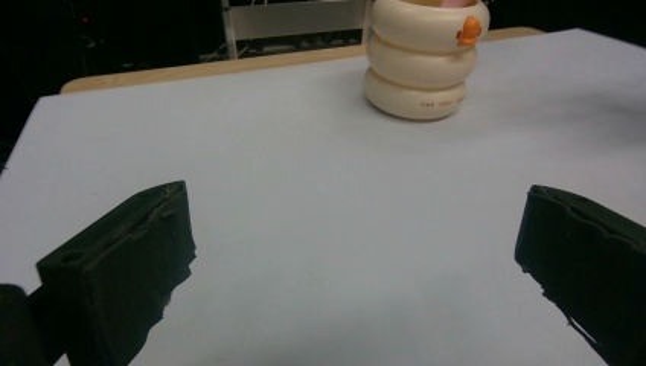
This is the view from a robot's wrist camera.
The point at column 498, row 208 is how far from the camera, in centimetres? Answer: It's about 23.2 cm away.
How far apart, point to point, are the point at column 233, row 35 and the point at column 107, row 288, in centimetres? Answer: Best guess: 174.1 cm.
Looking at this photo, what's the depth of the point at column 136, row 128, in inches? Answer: That's 11.8 in.
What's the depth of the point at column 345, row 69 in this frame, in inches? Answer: It's about 16.3 in away.
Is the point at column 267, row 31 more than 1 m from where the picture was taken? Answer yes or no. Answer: Yes
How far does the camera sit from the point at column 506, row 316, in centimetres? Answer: Looks like 17.2 cm.
